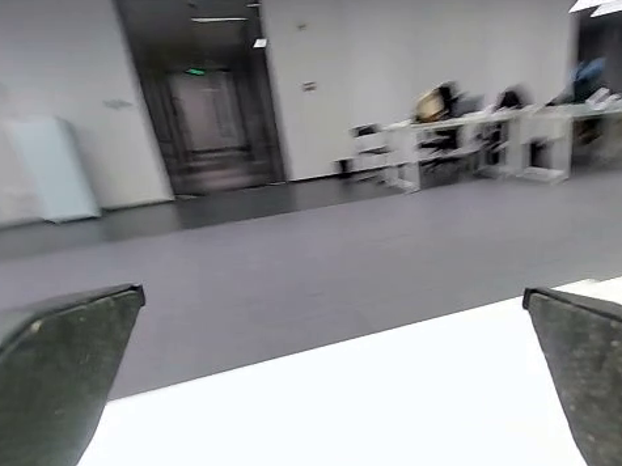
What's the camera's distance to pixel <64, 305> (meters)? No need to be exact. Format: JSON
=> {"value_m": 0.08}
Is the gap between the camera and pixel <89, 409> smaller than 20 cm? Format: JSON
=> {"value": true}
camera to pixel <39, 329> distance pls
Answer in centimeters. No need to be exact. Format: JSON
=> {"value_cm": 7}
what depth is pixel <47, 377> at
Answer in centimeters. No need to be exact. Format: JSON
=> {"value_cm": 7}
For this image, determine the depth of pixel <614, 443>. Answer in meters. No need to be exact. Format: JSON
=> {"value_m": 0.07}
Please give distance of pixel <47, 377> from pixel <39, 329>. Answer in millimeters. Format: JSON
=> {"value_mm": 9}
